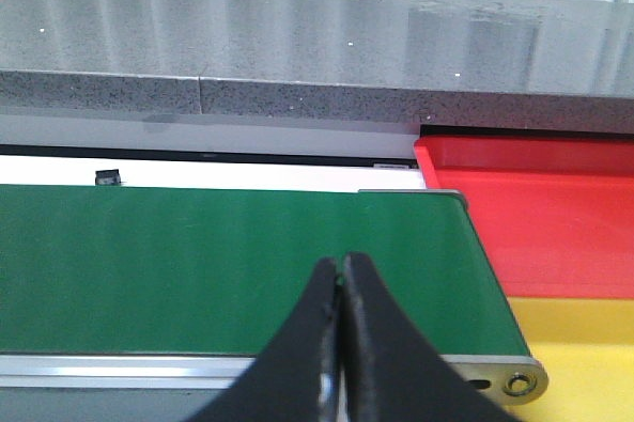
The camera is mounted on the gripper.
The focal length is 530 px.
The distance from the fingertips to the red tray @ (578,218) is 43 cm.
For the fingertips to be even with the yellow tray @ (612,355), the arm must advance 17 cm.
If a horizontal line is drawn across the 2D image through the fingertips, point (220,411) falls below it.
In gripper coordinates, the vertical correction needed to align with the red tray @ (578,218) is 16 cm down.
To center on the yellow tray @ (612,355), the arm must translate right.
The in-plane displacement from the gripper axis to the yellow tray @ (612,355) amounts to 17 cm right and 17 cm down.
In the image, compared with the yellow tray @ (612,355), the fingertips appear higher.
